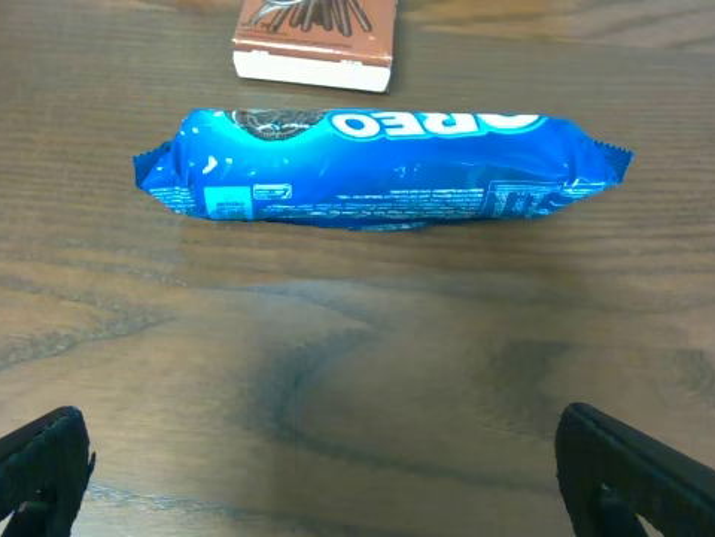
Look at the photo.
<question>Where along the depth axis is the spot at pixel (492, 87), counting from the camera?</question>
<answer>approx. 25.5cm</answer>
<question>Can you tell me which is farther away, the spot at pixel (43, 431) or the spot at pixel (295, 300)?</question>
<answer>the spot at pixel (295, 300)</answer>
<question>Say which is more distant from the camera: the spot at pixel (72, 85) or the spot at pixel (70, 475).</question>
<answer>the spot at pixel (72, 85)</answer>
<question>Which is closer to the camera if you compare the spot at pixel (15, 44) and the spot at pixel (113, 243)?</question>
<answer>the spot at pixel (113, 243)</answer>
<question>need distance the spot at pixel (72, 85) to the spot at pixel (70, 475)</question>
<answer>approx. 20.5cm</answer>
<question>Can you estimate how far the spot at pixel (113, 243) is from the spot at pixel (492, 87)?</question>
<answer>approx. 19.9cm</answer>
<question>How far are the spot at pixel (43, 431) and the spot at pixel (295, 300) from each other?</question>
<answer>approx. 11.7cm</answer>
